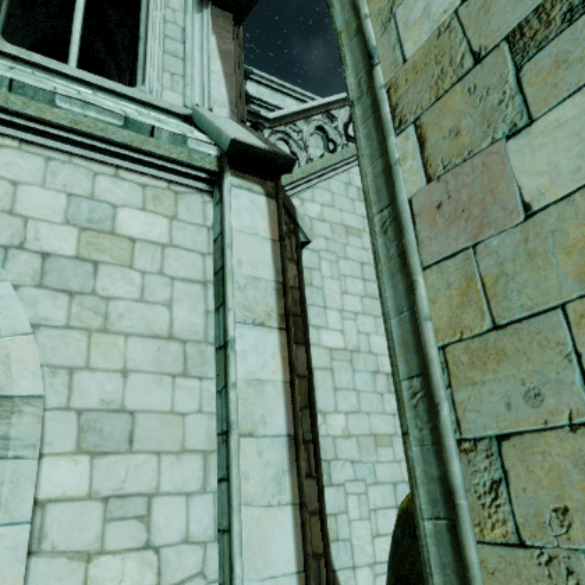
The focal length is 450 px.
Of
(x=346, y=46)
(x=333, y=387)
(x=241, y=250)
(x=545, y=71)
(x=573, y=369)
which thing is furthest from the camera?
(x=333, y=387)

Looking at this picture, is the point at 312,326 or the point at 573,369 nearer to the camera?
the point at 573,369

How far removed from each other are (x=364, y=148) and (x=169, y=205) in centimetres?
241

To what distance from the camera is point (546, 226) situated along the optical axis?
182cm

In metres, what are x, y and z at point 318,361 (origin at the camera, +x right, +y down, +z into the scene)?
(0.36, 1.04, 6.67)

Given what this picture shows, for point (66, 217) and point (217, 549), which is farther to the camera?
point (66, 217)

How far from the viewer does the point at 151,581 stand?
3.21 metres

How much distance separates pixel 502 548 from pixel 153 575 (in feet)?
8.76

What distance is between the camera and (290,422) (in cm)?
403

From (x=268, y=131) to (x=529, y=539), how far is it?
734 cm

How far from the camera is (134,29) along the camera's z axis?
9.36 m

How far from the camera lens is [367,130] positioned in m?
2.94

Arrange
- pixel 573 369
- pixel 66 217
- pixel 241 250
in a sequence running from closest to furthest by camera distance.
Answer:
pixel 573 369
pixel 66 217
pixel 241 250

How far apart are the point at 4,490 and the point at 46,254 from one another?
190 cm

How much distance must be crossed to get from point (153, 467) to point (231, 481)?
66cm

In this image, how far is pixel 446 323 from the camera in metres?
2.13

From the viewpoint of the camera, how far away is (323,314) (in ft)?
23.3

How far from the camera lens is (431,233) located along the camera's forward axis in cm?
230

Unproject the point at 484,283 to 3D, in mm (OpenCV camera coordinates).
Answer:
(819, -33, 2003)

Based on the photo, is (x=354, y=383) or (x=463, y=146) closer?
(x=463, y=146)

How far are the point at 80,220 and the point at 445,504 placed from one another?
12.1ft

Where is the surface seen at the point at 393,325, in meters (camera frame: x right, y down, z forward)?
(0.54, 0.18, 2.46)

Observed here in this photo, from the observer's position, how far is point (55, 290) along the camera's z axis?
12.0 ft
